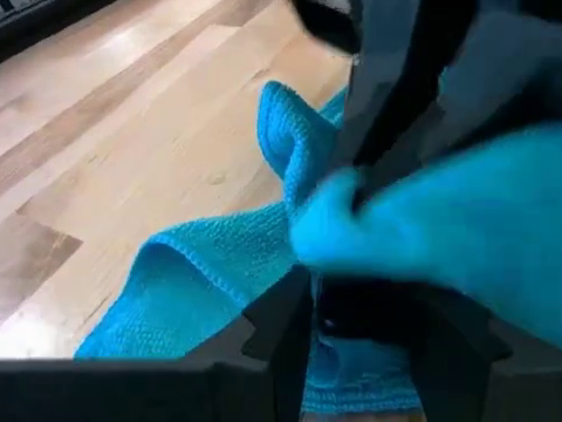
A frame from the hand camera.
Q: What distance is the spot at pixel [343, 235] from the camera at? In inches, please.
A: 3.6
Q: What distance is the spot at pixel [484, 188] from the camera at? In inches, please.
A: 3.8
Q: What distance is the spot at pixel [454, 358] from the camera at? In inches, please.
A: 2.6
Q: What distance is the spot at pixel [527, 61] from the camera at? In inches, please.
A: 3.9
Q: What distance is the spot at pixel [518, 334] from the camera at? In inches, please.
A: 2.4
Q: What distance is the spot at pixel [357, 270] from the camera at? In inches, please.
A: 3.6
